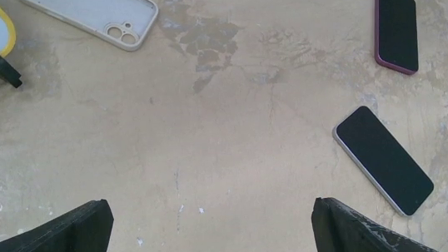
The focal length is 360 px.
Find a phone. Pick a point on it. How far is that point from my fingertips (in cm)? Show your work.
Where the fingertips would meet: at (213, 206), depth ≈ 14.8 cm
Phone: at (399, 179), depth ≈ 45.8 cm
Ahead = object depth − fingertip depth = 45.8 − 14.8 = 31.0 cm
Right of the fingertips ≈ 22.3 cm
Down from the fingertips ≈ 1.8 cm
Distance = √(ahead² + right² + down²) = √(31.0² + 22.3² + 1.8²) = 38.2 cm
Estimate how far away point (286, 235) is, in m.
0.404
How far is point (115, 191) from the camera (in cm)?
36.9
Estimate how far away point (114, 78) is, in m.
0.406
